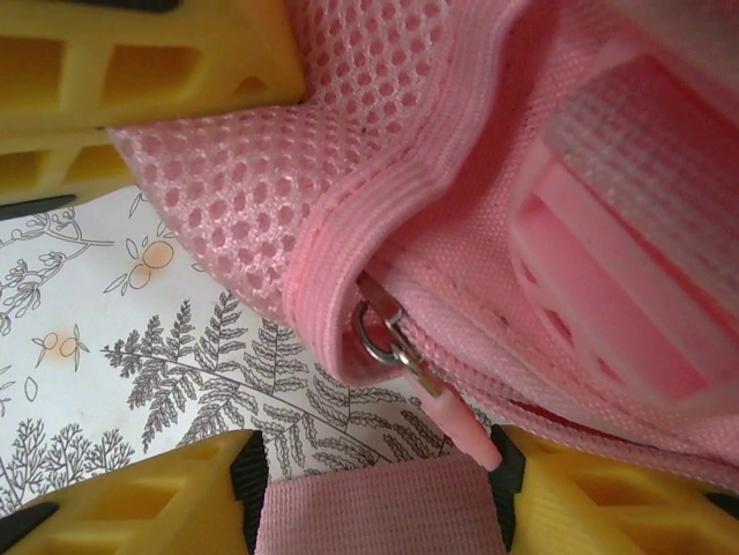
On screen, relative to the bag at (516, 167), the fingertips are lower.
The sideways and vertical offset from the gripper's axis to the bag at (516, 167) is 1.5 cm to the right and 6.2 cm up.
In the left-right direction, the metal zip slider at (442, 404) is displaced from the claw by 0.8 cm to the right.
